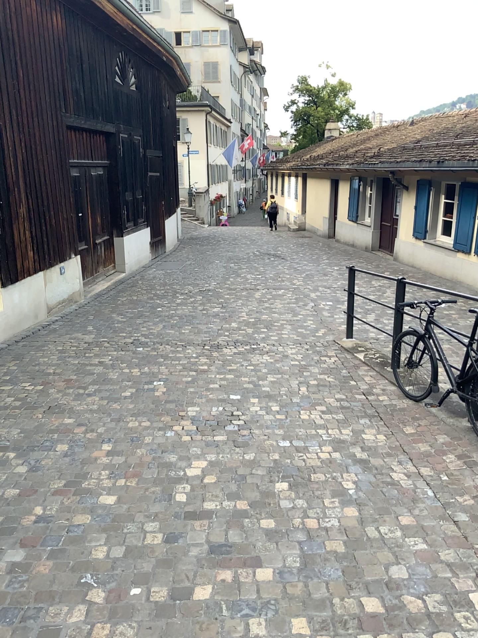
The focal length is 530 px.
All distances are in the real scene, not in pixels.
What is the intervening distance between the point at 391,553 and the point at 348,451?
1.16 metres

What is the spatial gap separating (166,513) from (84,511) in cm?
47

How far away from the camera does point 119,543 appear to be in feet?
8.84

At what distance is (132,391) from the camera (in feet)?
16.1

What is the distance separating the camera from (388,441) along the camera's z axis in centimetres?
388

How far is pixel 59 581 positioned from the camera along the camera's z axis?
2410 millimetres

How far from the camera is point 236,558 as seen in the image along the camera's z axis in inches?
101

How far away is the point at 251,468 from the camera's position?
11.4 ft

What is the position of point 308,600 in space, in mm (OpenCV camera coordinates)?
(304, 1237, 2277)

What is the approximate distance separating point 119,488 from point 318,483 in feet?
4.01

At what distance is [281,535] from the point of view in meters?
2.75

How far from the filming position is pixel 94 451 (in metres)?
3.72

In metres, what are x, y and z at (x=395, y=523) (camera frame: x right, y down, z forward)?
(0.85, 1.13, 2.85)

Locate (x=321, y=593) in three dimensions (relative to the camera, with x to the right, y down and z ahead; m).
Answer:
(0.36, 1.23, 2.32)

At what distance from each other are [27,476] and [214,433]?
133 cm

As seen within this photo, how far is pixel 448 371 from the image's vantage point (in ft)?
15.2
